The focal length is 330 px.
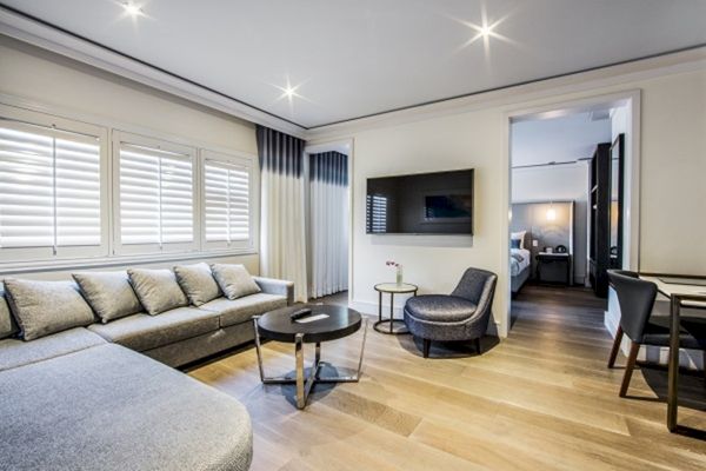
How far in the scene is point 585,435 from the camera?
1.94 meters

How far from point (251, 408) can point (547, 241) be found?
7249mm

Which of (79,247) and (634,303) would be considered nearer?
(634,303)

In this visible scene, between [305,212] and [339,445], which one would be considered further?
[305,212]

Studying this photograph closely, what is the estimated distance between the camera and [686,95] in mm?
2848

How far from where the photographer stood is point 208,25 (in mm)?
2418

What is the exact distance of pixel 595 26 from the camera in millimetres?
2396

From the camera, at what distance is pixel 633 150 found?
3025mm

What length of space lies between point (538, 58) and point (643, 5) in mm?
763

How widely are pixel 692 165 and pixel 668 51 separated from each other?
0.98 metres

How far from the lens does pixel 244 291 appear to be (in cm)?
346

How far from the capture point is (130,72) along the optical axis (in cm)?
301

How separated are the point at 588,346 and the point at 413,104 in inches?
129

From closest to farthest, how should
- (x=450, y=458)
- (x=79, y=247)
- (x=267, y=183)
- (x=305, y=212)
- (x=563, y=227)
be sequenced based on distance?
(x=450, y=458) → (x=79, y=247) → (x=267, y=183) → (x=305, y=212) → (x=563, y=227)

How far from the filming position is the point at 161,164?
3.42 m

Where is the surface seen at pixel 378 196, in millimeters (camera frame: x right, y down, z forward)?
(341, -531, 4418)

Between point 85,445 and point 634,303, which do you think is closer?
point 85,445

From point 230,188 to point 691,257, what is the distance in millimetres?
4735

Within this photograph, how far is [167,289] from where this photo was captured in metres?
2.96

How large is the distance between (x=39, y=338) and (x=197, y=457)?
6.37 feet

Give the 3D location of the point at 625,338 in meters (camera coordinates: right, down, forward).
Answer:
(2.65, 1.00, 3.19)

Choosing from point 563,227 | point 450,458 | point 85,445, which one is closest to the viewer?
point 85,445

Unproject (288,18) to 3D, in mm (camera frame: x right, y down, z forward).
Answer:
(-456, -1544, 2330)
